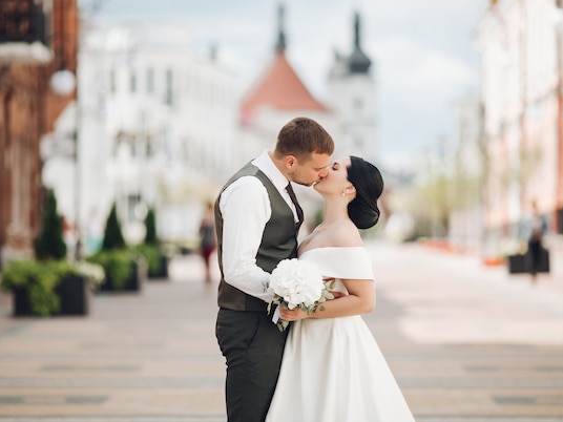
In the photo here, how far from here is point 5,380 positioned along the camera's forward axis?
37.4 ft

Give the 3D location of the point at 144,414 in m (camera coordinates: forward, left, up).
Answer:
(9.52, 1.02, -1.52)

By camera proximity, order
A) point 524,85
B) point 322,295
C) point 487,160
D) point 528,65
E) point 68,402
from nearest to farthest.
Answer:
point 322,295
point 68,402
point 524,85
point 487,160
point 528,65

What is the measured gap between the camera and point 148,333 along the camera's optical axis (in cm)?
1639

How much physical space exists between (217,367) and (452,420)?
12.0 feet

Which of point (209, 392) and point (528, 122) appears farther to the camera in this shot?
point (528, 122)

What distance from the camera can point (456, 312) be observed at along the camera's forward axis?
19713 millimetres

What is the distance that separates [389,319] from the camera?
18287mm

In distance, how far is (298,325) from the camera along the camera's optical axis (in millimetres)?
5508

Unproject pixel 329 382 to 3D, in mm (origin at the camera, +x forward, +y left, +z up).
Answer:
(5439, -204, -732)

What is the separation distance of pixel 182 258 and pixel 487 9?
69.4ft

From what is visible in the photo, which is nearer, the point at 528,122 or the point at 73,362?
the point at 73,362

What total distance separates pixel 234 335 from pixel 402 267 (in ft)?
121

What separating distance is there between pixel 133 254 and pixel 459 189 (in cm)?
3503

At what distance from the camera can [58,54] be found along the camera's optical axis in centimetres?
3207

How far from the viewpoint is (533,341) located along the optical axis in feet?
48.4

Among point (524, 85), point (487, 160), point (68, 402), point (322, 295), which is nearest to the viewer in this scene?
point (322, 295)

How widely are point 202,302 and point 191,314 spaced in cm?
311

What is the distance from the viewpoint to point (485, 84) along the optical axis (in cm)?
6953

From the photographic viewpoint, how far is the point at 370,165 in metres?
5.50

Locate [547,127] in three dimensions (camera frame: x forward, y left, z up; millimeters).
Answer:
(48626, -10148, 3183)

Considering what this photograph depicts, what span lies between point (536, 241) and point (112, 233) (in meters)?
9.43

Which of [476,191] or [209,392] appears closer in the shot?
[209,392]
